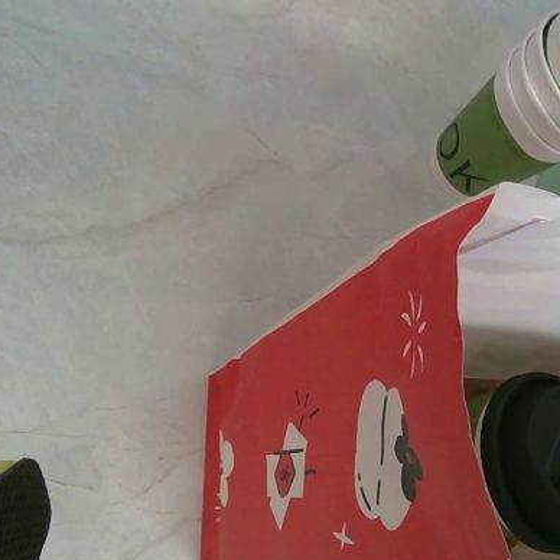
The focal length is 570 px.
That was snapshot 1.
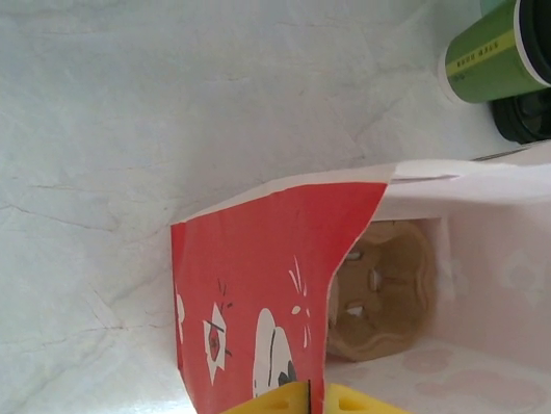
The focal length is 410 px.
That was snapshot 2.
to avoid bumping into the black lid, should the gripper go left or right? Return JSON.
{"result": "left"}
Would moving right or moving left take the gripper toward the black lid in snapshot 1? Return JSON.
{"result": "right"}
